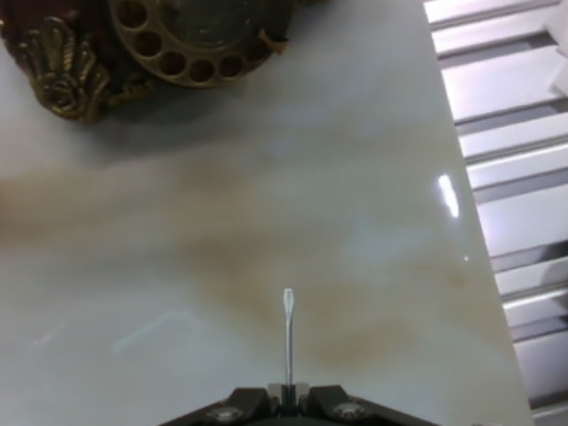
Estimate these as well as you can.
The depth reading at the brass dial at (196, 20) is 27.6 cm.
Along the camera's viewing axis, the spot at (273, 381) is 34.7 cm out.
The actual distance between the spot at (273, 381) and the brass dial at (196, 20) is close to 19.0 cm.
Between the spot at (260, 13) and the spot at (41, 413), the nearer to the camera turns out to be the spot at (260, 13).
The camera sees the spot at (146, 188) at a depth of 35.2 cm.
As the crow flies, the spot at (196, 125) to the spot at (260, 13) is 9.0 cm.
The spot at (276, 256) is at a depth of 35.2 cm.
